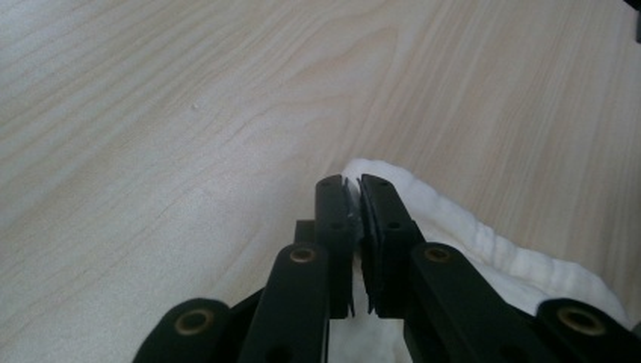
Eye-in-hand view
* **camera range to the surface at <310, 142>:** 14 cm
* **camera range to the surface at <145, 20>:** 14 cm
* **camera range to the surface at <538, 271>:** 15 cm
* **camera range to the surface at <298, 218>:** 12 cm
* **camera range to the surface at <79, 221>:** 10 cm
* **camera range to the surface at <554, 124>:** 19 cm
